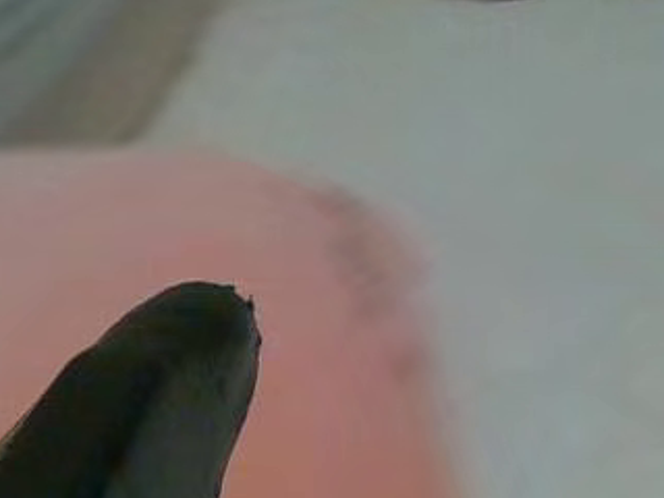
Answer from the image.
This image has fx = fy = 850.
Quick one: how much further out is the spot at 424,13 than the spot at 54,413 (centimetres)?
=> 88.6 centimeters.
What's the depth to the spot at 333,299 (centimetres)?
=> 29.9 centimeters.
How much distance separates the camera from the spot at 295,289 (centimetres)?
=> 29.2 centimeters.
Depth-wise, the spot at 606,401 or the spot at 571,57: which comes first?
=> The spot at 606,401.
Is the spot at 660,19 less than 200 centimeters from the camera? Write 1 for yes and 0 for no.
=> 1
